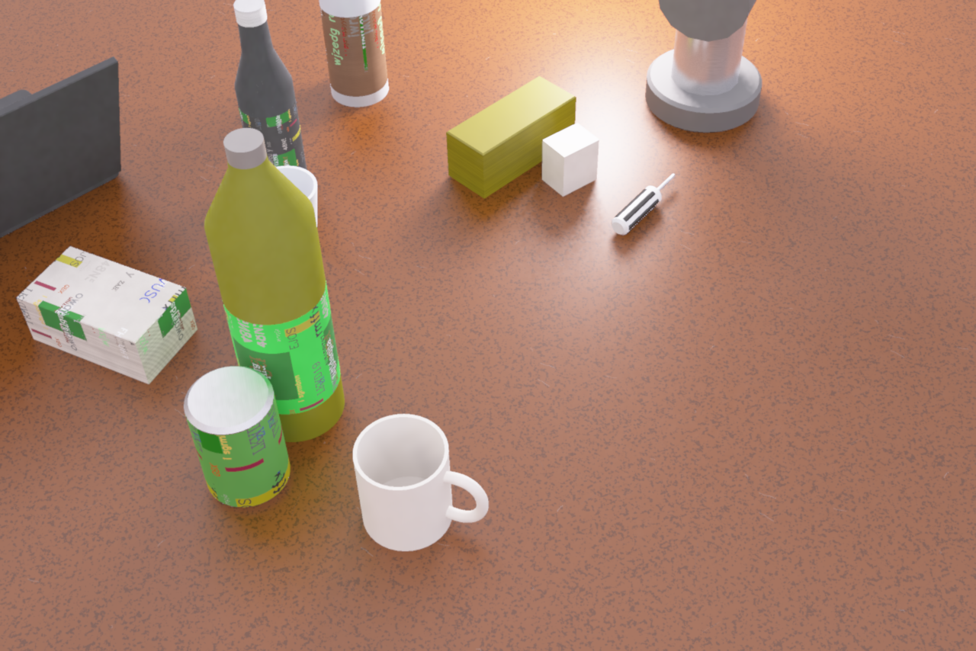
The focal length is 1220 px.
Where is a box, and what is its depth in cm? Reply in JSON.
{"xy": [108, 314], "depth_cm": 114.9}
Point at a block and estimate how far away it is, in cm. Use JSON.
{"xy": [508, 136], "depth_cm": 131.9}
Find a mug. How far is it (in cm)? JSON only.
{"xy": [404, 464], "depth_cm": 106.8}
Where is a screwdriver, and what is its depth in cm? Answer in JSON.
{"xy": [637, 208], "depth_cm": 129.6}
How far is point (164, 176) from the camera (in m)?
1.382
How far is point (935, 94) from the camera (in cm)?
146.2
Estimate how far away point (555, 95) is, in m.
1.368
